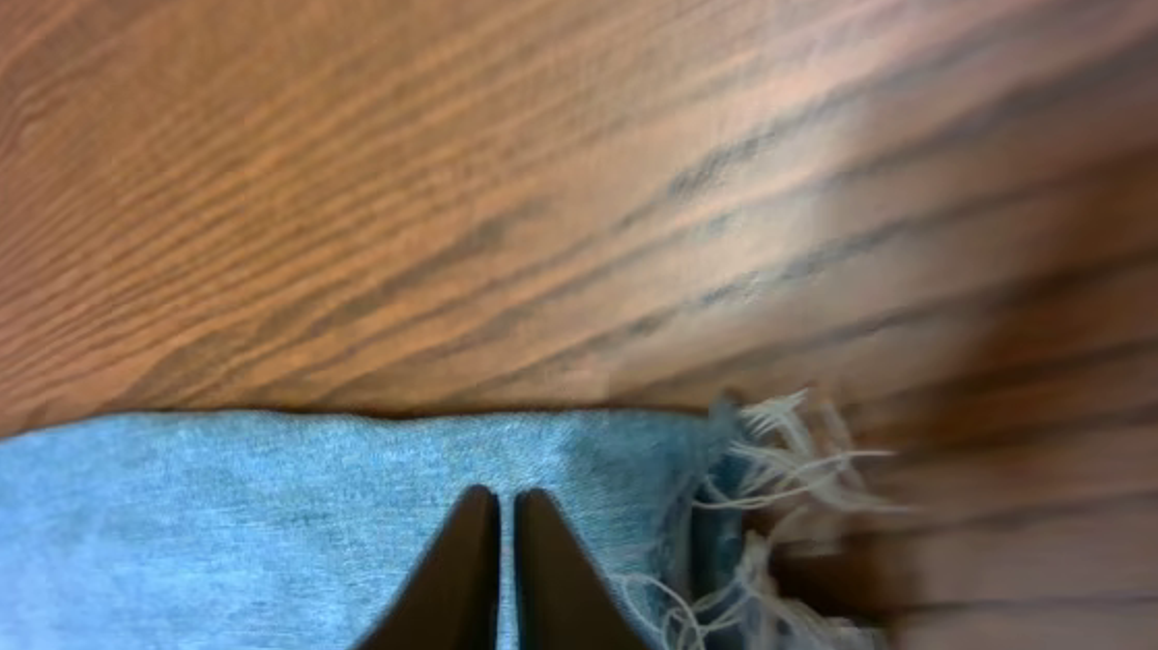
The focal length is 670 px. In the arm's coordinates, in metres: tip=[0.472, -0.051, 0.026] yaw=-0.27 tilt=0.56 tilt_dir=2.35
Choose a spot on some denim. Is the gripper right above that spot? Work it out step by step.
Denim: at (129, 530)
Spot straight below the gripper: (578, 451)
Error right in the image ≈ -0.142 m
Error up in the image ≈ -0.056 m
Image right, in the arm's axes = (cos(yaw), sin(yaw)) = (cos(-0.27), sin(-0.27)) = (0.964, -0.267)
Image up, in the arm's axes = (-sin(yaw), cos(yaw)) = (0.267, 0.964)
Move = error right × image right + error up × image up = -0.142 × (0.964, -0.267) + (-0.056) × (0.267, 0.964) = (-0.152, -0.016) m
Goal = tip + move = (0.472, -0.051) + (-0.152, -0.016) = (0.320, -0.067) m
Distance to move = √((-0.152)² + (-0.016)²) = 0.153 m
Lined up (within 0.02 m)? 0.153 ≥ 0.02, so no
